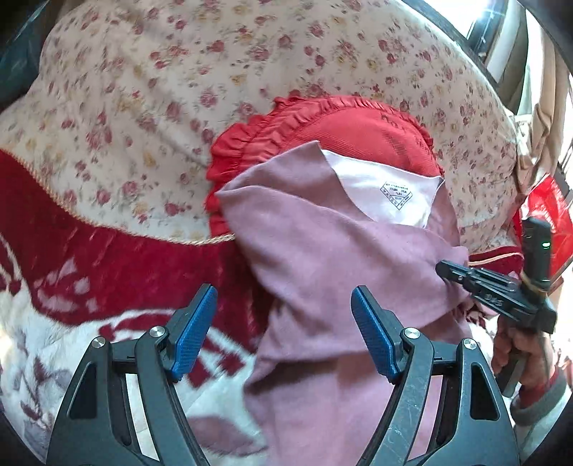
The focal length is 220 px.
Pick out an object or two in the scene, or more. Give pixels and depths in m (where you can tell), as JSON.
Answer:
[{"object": "floral cream bedspread", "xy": [178, 89], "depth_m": 0.250}, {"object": "window", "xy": [501, 32]}, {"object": "red ruffled cushion", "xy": [358, 129], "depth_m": 0.233}, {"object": "small mauve-pink garment", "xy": [322, 258], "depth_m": 0.163}, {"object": "red-and-white fleece blanket", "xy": [89, 286]}]

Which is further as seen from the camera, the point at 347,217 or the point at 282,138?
the point at 282,138

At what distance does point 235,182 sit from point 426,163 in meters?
0.267

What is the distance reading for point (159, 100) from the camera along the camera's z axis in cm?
24.5

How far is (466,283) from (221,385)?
254 mm

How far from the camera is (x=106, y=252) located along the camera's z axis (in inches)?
7.09

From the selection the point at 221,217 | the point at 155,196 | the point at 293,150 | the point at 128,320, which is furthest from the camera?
the point at 155,196

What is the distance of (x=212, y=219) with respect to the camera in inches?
10.44

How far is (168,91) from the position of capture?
0.805 ft

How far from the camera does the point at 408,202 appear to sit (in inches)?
9.66

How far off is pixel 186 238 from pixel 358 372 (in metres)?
0.241

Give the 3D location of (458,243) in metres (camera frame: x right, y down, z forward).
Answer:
(0.307, 0.014, 0.298)

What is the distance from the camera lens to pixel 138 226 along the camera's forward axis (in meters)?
0.252

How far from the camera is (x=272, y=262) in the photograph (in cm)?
15.9

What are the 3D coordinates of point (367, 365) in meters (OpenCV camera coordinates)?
(0.074, 0.113, 0.159)

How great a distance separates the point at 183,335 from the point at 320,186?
185 mm

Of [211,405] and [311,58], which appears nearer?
[211,405]

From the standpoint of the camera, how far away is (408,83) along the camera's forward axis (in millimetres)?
305
